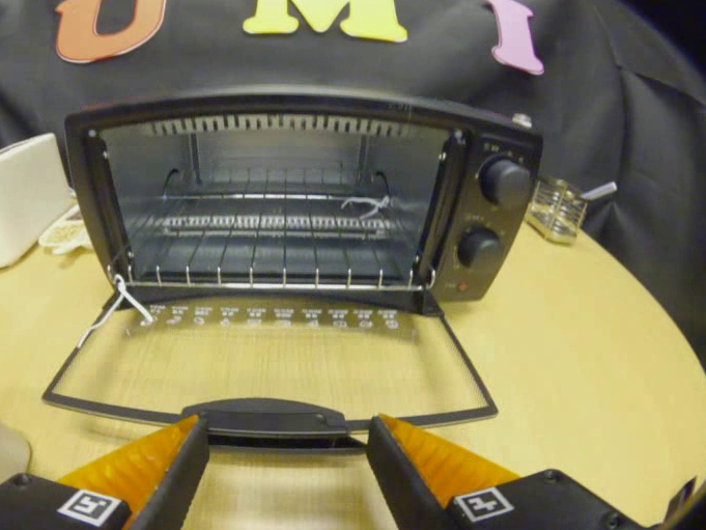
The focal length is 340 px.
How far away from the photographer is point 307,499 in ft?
0.44

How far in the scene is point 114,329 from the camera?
22.4cm

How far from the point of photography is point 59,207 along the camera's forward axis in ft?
1.20

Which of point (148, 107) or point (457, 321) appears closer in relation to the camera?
point (148, 107)

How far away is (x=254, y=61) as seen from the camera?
1.763 feet

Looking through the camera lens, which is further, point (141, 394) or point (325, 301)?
point (325, 301)

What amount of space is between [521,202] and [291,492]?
25.6 cm

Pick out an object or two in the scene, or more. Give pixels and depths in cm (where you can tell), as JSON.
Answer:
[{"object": "clear glass container", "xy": [556, 208]}, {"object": "small dish", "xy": [66, 235], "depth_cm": 32.3}, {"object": "small white plate", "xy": [4, 453]}, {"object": "black toaster oven", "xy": [490, 214], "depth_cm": 23.5}, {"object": "white pop-up toaster", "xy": [4, 202]}, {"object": "wire rack", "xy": [269, 246]}]

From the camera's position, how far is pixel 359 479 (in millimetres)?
151

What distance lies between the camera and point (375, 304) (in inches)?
11.65

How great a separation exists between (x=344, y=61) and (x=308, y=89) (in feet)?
1.75

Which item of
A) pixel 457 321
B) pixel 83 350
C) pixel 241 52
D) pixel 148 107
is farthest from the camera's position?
pixel 241 52

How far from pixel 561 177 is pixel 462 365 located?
82.2 cm

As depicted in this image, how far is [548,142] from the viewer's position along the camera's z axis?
2.384 ft

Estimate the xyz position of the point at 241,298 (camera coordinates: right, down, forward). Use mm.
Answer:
(-99, 33, 290)

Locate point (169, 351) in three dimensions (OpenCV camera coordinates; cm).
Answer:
(-13.4, 7.2, 21.6)

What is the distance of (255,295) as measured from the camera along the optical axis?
0.29 meters

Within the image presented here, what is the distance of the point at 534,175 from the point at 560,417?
210mm
